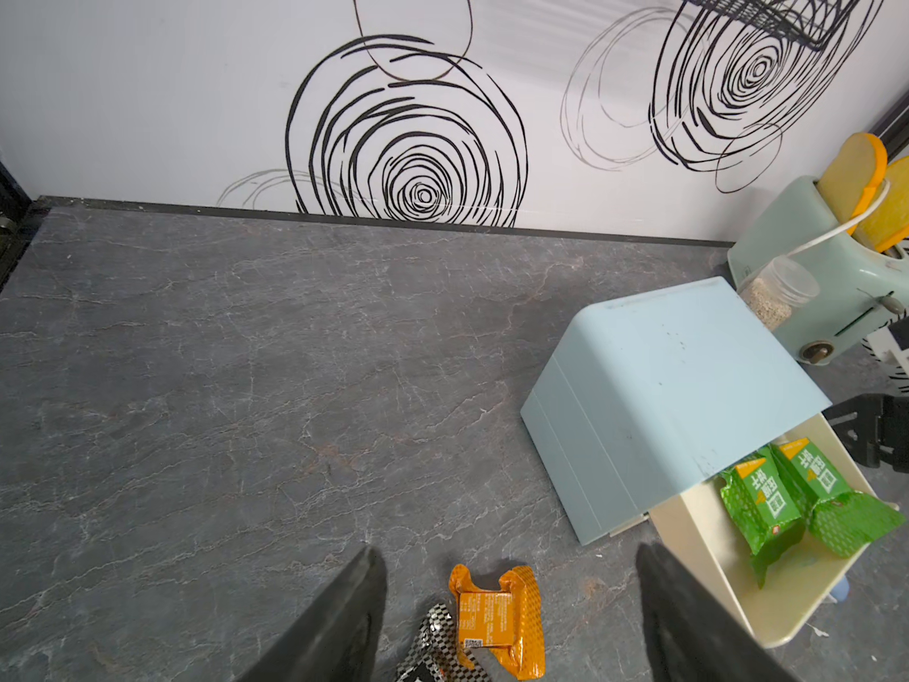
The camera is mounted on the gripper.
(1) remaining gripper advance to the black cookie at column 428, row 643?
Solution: Approx. 9 cm
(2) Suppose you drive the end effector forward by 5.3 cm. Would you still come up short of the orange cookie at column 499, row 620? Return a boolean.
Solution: True
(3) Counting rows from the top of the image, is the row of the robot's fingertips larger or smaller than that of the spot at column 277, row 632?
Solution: Smaller
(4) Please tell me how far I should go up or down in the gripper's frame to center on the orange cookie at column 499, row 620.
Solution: Down by 21 cm
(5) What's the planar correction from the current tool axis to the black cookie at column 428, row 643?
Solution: Left by 6 cm and down by 21 cm
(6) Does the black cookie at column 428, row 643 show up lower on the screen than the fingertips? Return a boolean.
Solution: True
